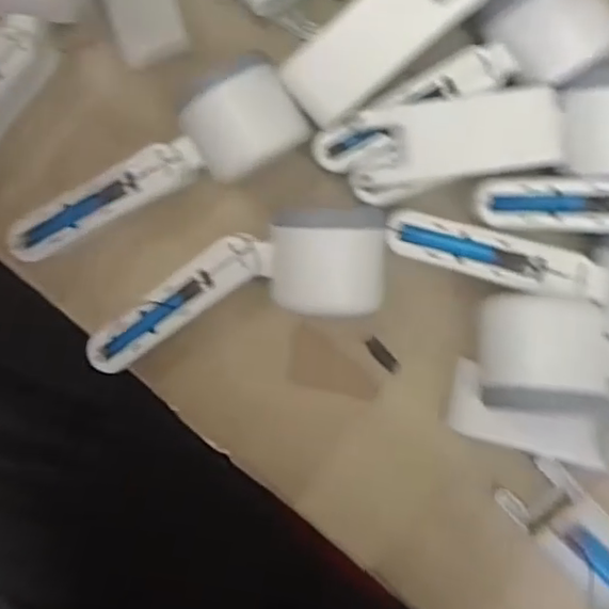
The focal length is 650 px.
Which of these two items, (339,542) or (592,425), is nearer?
(592,425)

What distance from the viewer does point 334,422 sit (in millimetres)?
393

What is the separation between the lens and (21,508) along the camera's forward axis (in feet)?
1.659

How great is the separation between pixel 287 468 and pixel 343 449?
0.035 meters

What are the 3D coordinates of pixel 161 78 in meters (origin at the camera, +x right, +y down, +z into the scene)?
(-0.082, -0.129, 0.352)

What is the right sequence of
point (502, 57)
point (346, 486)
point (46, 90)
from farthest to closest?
point (346, 486), point (46, 90), point (502, 57)

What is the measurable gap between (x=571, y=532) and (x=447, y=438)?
81mm

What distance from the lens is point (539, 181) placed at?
334 millimetres

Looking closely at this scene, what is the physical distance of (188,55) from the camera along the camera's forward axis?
13.78 inches

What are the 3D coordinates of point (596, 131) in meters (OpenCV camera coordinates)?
(0.148, -0.088, 0.326)

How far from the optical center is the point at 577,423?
14.42 inches

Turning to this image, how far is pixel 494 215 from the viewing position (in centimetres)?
33.6

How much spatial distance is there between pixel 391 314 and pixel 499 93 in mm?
136

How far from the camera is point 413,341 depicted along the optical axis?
0.380 metres

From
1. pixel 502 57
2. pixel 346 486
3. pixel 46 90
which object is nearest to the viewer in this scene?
pixel 502 57

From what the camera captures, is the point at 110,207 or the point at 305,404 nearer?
the point at 110,207

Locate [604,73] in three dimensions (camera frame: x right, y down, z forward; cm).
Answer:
(15.2, -11.8, 32.1)

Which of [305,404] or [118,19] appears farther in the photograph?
[305,404]

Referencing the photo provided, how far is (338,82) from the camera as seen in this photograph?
1.028 feet

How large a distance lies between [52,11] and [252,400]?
0.821 feet

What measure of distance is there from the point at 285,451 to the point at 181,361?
0.079m

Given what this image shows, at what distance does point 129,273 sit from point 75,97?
109 millimetres

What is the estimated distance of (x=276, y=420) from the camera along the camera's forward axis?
39.4 cm
